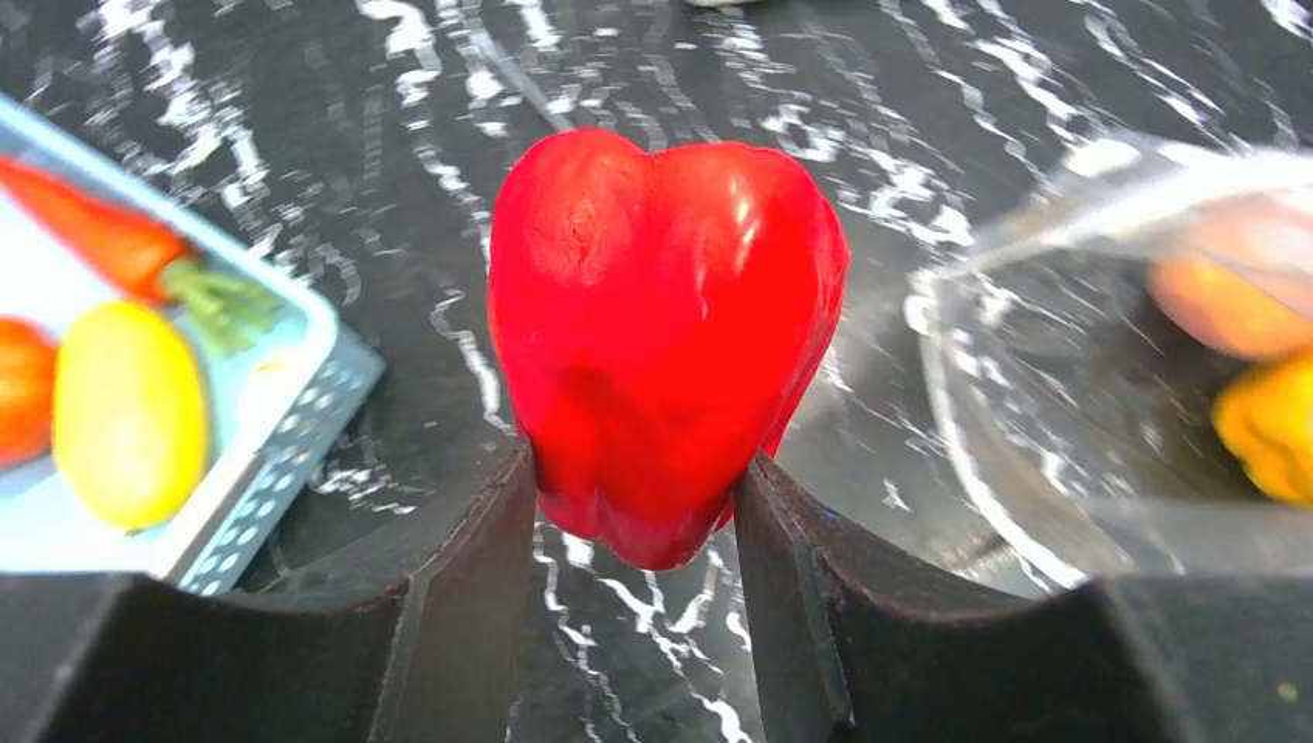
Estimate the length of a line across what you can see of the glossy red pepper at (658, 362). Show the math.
True span ≈ 8.6 cm
Endpoints: (638, 567), (680, 146)
Apparent span = √((680 − 638)² + (567 − 146)²) = 423 px
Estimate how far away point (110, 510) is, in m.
0.30
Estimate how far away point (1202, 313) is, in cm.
30.3
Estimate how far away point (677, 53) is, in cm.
39.4
